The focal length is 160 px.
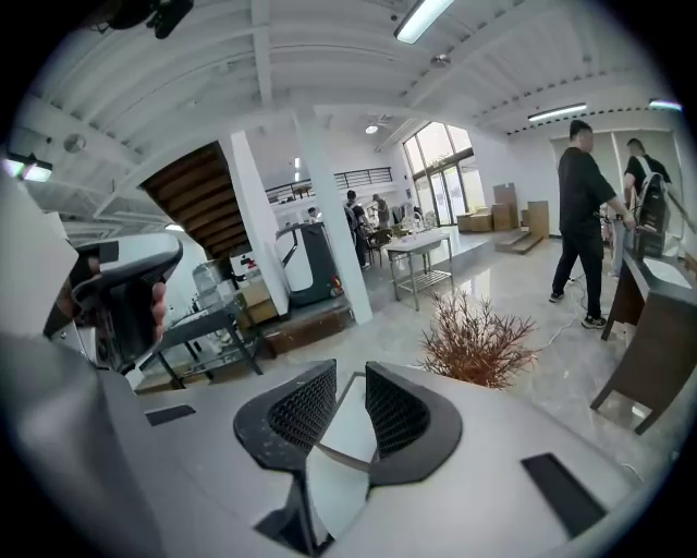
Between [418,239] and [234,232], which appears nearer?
[418,239]

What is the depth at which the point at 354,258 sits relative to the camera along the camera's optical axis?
1780 mm

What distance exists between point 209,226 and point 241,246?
41.36 inches

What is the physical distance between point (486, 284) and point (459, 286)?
39.2 centimetres

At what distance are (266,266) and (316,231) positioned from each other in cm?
75.1

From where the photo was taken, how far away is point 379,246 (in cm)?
314.5

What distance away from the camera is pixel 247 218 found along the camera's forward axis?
156.0 centimetres

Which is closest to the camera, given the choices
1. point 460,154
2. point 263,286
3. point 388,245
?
point 263,286

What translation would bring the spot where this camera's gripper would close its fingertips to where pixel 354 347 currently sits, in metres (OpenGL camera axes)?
(0.051, -0.622, -1.526)

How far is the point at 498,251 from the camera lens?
2798mm

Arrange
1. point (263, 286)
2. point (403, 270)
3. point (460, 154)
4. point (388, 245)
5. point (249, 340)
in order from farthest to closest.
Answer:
point (460, 154) > point (403, 270) > point (388, 245) > point (263, 286) > point (249, 340)

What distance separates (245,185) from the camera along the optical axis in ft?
5.30

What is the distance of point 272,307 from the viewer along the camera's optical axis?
1.87 m

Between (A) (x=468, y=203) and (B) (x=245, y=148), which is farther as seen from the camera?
(A) (x=468, y=203)

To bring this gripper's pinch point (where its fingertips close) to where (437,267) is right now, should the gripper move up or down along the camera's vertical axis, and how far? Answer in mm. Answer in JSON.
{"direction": "up", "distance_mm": 271}

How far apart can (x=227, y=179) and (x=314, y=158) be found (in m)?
1.46

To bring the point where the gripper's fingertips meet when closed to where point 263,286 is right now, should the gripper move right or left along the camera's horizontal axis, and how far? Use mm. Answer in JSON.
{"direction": "left", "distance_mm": 1035}

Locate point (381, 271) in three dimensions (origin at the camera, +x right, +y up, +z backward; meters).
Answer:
(0.537, 0.169, -2.768)

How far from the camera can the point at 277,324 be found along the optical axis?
1.90 metres

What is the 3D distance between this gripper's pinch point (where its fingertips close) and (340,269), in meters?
1.75

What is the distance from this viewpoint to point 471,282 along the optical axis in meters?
2.10

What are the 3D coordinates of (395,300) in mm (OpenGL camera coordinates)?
(643, -260, -2264)

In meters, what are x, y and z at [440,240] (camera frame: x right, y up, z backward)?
(1.082, 0.499, -1.798)

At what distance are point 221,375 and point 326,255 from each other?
2046 mm

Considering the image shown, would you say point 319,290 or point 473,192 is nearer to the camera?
point 319,290

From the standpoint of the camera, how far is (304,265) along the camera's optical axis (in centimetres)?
206.7

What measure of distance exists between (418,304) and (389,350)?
716mm
